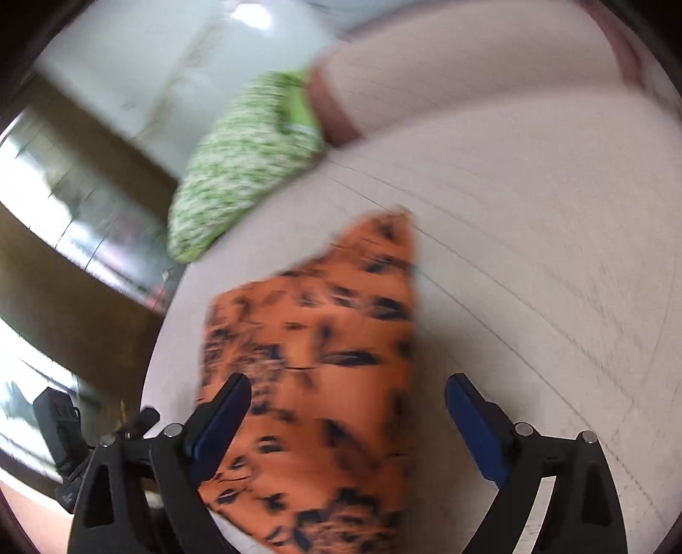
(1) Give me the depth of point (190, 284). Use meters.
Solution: 0.591m.
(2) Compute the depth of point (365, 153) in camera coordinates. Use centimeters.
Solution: 42.2cm.
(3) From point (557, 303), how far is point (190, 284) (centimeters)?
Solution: 70.2cm.
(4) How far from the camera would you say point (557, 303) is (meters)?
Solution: 0.130m.
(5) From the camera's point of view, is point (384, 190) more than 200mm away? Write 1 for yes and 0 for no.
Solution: 1
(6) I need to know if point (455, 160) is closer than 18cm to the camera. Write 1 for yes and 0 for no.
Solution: 0
